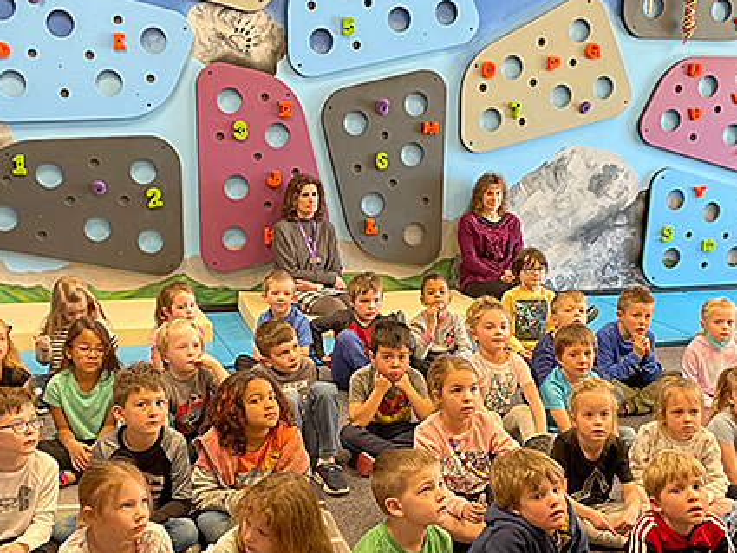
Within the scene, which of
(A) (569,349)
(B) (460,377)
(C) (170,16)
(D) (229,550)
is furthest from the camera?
(C) (170,16)

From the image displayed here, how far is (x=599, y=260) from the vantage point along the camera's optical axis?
6506mm

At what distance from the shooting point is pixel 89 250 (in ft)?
18.1

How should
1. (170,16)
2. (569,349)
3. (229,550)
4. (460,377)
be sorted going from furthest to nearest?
(170,16) > (569,349) > (460,377) > (229,550)

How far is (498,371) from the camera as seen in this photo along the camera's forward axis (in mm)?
3737

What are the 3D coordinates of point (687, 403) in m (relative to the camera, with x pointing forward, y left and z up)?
(3.13, -1.04, -0.41)

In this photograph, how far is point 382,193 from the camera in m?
5.98

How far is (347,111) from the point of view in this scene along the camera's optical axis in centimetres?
582

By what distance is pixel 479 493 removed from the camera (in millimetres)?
3306

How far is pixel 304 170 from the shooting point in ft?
19.1

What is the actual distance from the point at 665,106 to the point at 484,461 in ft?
12.7

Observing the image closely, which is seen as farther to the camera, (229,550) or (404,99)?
(404,99)

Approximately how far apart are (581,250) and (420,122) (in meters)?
1.43

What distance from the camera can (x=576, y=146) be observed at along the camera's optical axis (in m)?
6.32

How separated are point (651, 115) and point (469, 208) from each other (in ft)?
4.60

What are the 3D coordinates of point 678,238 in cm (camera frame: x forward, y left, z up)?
(663, -213, 26)

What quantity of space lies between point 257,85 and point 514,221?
176 cm

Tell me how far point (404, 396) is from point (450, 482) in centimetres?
60

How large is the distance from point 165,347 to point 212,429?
55cm

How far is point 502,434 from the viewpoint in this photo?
11.1ft

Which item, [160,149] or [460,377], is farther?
[160,149]

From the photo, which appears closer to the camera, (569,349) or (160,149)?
(569,349)

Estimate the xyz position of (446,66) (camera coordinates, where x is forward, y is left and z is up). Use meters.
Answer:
(5.97, -0.48, 1.28)
